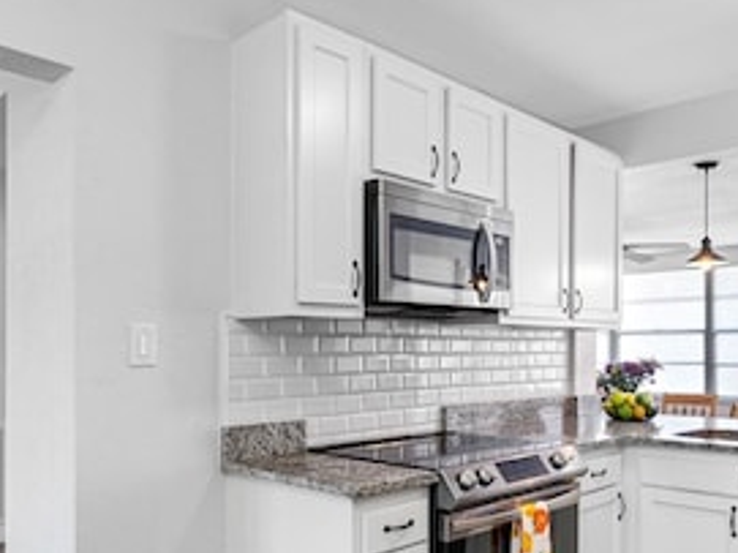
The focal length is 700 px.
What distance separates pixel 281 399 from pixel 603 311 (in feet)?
6.29

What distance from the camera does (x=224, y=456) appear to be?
2.36 meters

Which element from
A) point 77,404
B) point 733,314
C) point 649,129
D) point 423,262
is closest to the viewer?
point 77,404

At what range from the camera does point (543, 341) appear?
12.8 ft

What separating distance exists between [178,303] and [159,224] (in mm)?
257

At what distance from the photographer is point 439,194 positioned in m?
2.67

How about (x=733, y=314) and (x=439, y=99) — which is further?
(x=733, y=314)

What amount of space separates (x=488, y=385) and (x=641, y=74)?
5.34 ft

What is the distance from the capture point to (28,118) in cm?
241

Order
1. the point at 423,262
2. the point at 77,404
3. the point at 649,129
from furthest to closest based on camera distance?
the point at 649,129
the point at 423,262
the point at 77,404

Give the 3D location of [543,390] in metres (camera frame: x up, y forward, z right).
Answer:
(-0.65, 3.82, 0.98)

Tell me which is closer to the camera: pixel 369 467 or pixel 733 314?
pixel 369 467

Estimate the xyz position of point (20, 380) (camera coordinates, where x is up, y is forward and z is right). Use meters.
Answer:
(-0.36, 2.37, -1.15)

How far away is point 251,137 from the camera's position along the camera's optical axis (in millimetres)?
2446

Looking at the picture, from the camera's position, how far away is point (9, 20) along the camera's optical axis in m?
2.10

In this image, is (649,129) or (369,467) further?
(649,129)

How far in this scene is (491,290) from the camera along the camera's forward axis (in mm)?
2771

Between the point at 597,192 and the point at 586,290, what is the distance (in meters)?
0.51

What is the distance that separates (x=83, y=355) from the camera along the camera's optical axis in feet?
6.90

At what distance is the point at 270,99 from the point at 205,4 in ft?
1.46

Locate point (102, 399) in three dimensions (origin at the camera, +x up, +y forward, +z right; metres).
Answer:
(-0.38, 2.12, -0.79)

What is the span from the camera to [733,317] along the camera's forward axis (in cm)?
848

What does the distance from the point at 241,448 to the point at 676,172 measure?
3.79 metres
